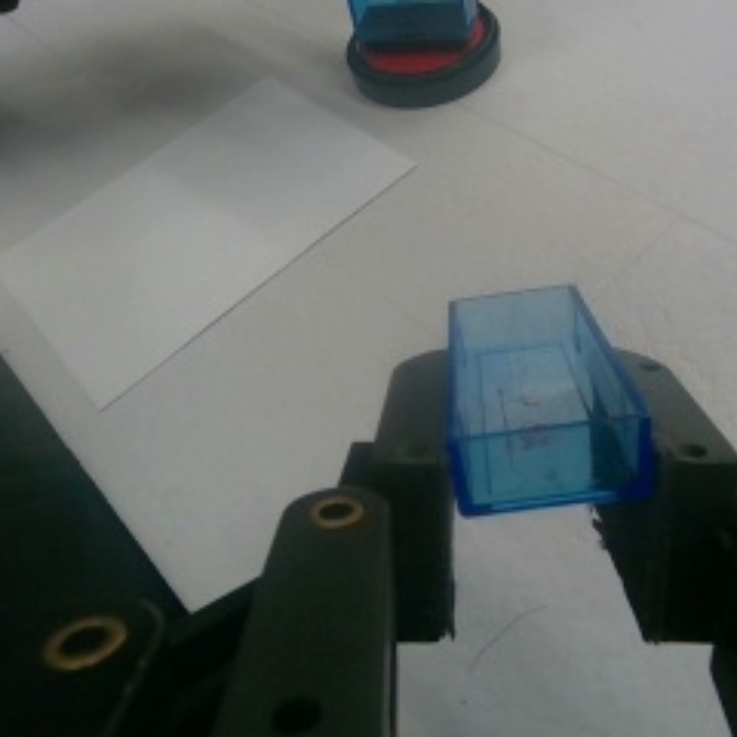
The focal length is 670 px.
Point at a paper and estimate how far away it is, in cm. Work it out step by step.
Pixel: (176, 241)
Opposite edges: (47, 336), (332, 116)
Span in pixels = √((332 − 47)² + (336 − 116)²) = 360 px
Actual span ≈ 14.5 cm
Distance from the camera = focal length × actual span / span in pixels = 670 × 14.5 / 360 = 27.0 cm
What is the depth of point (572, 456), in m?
0.080
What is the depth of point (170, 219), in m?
0.271
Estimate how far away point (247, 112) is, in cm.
30.2
